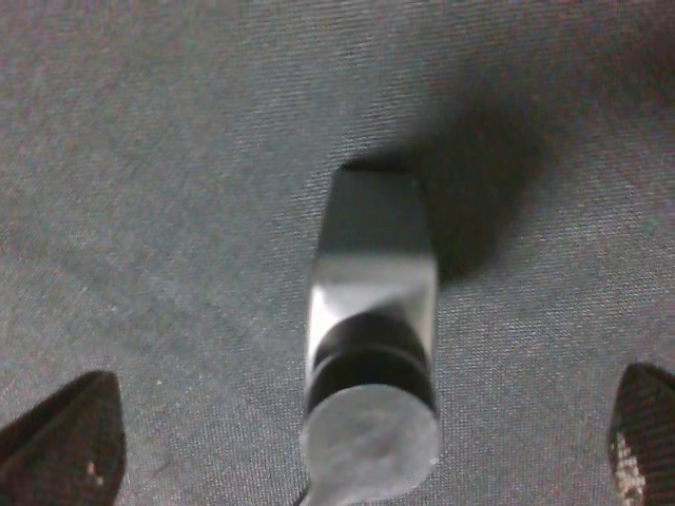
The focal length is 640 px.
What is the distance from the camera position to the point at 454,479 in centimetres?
31.3

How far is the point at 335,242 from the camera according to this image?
0.18 metres

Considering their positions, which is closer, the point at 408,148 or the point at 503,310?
the point at 408,148

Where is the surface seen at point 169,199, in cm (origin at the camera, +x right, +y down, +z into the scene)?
(-7.3, -2.4, 26.8)

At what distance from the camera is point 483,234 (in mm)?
267

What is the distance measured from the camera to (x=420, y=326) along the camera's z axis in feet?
0.55

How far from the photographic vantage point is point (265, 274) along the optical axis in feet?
0.92

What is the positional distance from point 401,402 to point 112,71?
18.3cm

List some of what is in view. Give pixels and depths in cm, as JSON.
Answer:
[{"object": "bottle", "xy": [372, 316], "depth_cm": 16.6}]

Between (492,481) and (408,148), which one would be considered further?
(492,481)

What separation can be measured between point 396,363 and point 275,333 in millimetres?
152

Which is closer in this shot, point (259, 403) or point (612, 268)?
point (612, 268)

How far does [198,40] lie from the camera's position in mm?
243

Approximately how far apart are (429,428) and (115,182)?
18.3cm

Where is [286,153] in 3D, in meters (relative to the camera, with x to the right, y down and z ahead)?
(-0.023, -0.042, 0.258)

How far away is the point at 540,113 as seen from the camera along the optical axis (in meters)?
0.25

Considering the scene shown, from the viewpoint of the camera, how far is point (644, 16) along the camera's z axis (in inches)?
9.15

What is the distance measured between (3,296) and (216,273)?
9.6 centimetres
